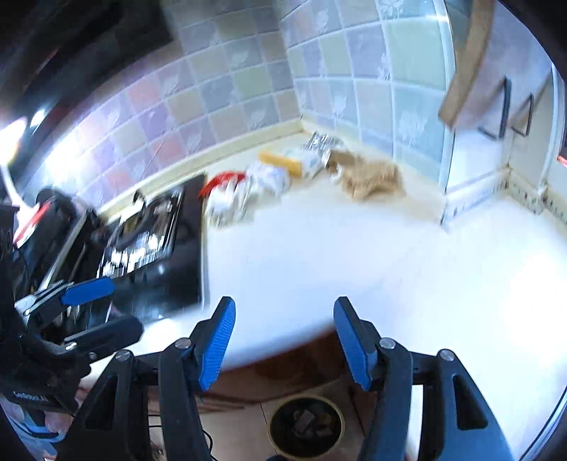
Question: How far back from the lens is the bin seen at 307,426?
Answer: 59.0 centimetres

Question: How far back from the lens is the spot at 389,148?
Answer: 31.3 centimetres

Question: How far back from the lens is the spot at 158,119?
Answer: 47.1 centimetres

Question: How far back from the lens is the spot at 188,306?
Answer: 25.5 centimetres

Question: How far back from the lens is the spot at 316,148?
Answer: 42.6 centimetres

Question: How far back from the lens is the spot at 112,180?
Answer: 52.1 centimetres

